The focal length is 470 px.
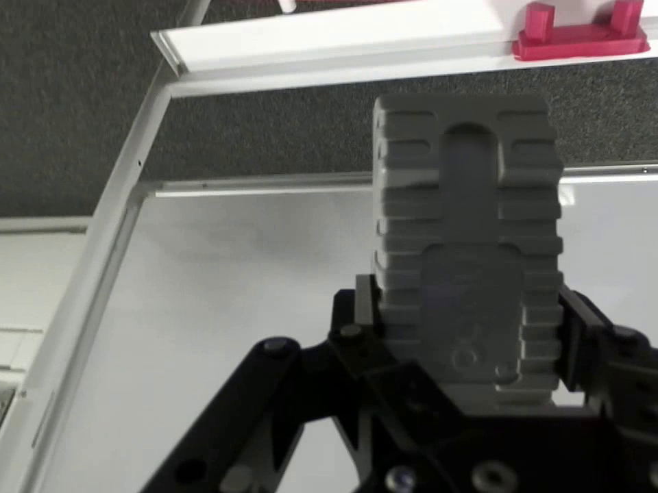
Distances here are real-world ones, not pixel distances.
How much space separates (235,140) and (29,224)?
5.277 ft

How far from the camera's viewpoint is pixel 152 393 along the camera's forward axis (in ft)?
1.602

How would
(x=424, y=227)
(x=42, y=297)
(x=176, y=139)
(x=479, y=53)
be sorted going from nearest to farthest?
(x=424, y=227)
(x=479, y=53)
(x=176, y=139)
(x=42, y=297)

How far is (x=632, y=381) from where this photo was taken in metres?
0.093

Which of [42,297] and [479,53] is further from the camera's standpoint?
[42,297]

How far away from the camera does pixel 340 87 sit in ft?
5.208

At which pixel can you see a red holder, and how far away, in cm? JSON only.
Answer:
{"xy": [581, 42], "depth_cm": 52.5}

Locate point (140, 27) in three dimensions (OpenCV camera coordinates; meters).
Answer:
(-0.582, -0.683, 1.512)

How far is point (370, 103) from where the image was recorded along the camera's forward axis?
163.0 centimetres

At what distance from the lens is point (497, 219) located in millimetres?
135

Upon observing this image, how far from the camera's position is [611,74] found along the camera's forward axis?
1373mm

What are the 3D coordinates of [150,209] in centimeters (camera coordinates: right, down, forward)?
(-21.9, -4.5, 60.0)

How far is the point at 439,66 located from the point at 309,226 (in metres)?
0.289

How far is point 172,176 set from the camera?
2226 mm

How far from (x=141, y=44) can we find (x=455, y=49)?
129.6 centimetres

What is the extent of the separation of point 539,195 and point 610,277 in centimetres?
35.3

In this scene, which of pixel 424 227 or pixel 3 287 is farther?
pixel 3 287

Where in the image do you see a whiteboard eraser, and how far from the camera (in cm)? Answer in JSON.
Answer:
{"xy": [468, 205], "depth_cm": 13.6}

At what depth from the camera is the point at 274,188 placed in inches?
22.01
